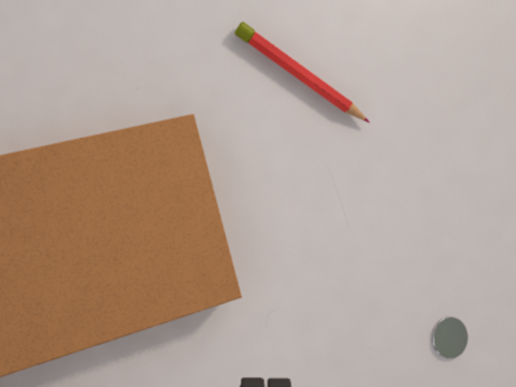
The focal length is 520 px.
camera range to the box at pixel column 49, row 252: 23.3 cm.
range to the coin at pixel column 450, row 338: 32.5 cm.
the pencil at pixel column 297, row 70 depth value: 29.6 cm.
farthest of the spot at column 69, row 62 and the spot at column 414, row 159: The spot at column 414, row 159.
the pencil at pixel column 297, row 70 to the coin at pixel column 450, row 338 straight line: 18.5 cm.
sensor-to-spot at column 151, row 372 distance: 26.6 cm.
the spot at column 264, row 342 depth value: 28.7 cm.
